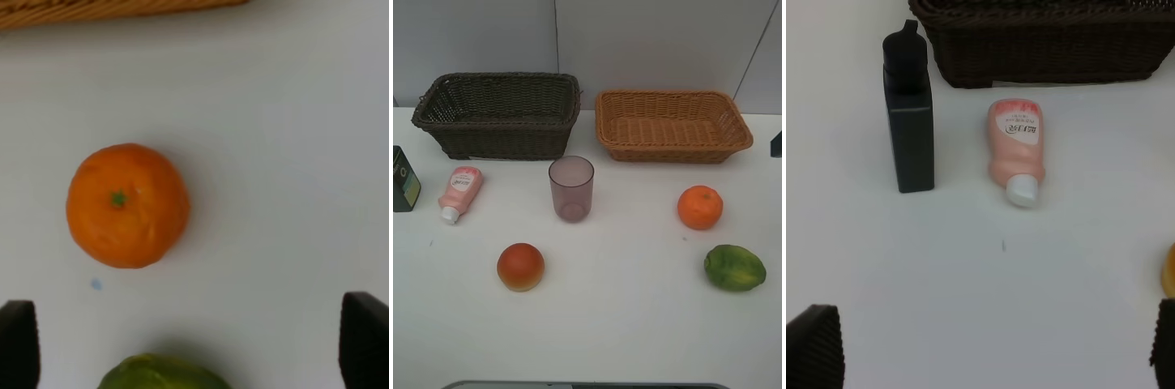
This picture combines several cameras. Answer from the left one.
Along the gripper's pointing direction, the green citrus fruit at x=160, y=372 lies ahead of the fingertips by 11.8 cm.
Centering the claw on the light orange-tan wicker basket at x=34, y=14 means moving it 9.5 cm left and 6.2 cm up.
Projected onto the approach axis, the distance from the fingertips to the light orange-tan wicker basket at x=34, y=14 comes to 25.1 cm.
The horizontal offset in the image from the tool tip to the green citrus fruit at x=160, y=372 is 1.0 cm left.
